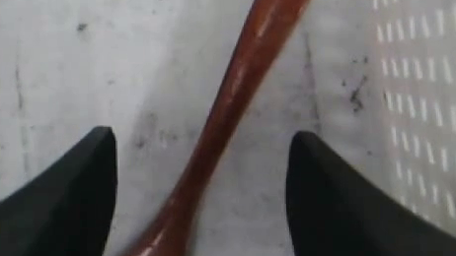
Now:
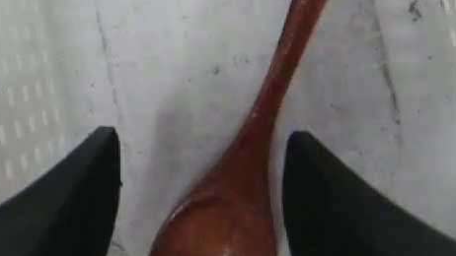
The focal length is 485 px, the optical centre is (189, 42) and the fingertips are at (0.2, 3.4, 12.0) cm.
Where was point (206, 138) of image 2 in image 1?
[121, 218]
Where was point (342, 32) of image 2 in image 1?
[278, 117]
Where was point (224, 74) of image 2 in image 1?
[149, 148]
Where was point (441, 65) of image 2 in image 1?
[380, 162]
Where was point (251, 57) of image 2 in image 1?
[179, 133]
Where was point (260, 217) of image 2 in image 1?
out of view
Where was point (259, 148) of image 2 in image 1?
[175, 237]
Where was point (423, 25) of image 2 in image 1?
[365, 116]
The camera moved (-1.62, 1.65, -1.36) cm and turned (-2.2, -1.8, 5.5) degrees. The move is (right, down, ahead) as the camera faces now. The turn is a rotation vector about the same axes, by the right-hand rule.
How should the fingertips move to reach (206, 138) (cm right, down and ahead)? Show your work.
Match in image 1: (121, 218)
Lens distortion: small
Without the rotation = (121, 218) rotated by (2.2, 1.8, -5.5) degrees = (153, 202)
Parallax in y = 202 - 138 = 64 px
Pixels from centre = 202 - 42 = 160 px
Depth = (focal length * move down - pixels from centre * move ahead) / parallax = (485 * 1.65 - 160 * (-1.36)) / 64 = (800.25 - (-217.6)) / 64 = 1017.85 / 64 = 15.9 cm
Right of the camera = (x - centre x) * depth / focal length = (206 - 189) * 15.9 / 485 = 0.6 cm
Down from the camera = (y - centre y) * depth / focal length = (138 - 42) * 15.9 / 485 = 3.1 cm
Offset = (right, down, depth) - fingertips = (0.6, 3.1, 15.9) - (0.2, 3.4, 12.0) = (0.4, -0.3, 3.9) cm
Between the fingers? no
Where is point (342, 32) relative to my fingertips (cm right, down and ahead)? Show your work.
Match in image 1: (278, 117)
Lens distortion: small
Without the rotation = (278, 117) rotated by (2.2, 1.8, -5.5) degrees = (299, 89)
Parallax in y = 89 - 32 = 57 px
Pixels from centre = 89 - 42 = 47 px
Depth = (focal length * move down - pixels from centre * move ahead) / parallax = (485 * 1.65 - 47 * (-1.36)) / 57 = (800.25 - (-63.92)) / 57 = 864.17 / 57 = 15.2 cm
Right of the camera = (x - centre x) * depth / focal length = (342 - 189) * 15.2 / 485 = 4.8 cm
Down from the camera = (y - centre y) * depth / focal length = (32 - 42) * 15.2 / 485 = -0.3 cm
Offset = (right, down, depth) - fingertips = (4.8, -0.3, 15.2) - (0.2, 3.4, 12.0) = (4.6, -3.7, 3.2) cm
Between the fingers? no
